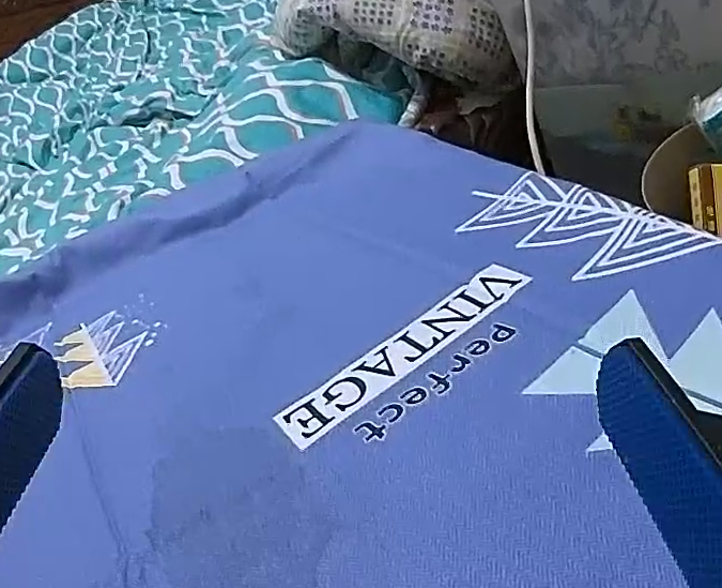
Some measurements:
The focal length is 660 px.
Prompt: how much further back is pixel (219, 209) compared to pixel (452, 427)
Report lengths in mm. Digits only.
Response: 339

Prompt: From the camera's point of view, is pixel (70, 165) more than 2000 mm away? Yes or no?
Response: no

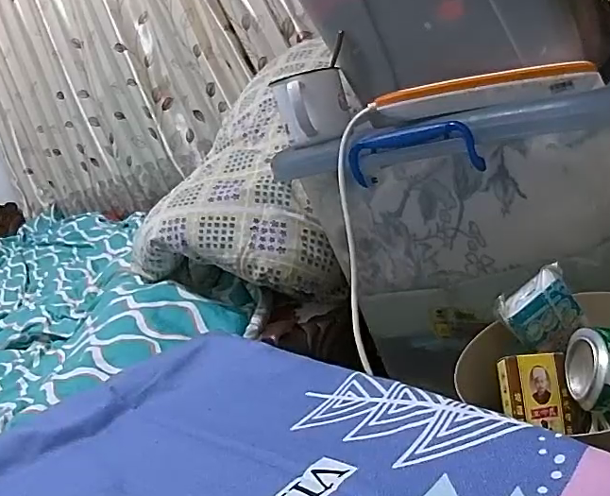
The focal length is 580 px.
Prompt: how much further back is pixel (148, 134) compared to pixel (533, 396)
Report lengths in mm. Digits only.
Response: 1371

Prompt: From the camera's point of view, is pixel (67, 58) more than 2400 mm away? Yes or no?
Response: no

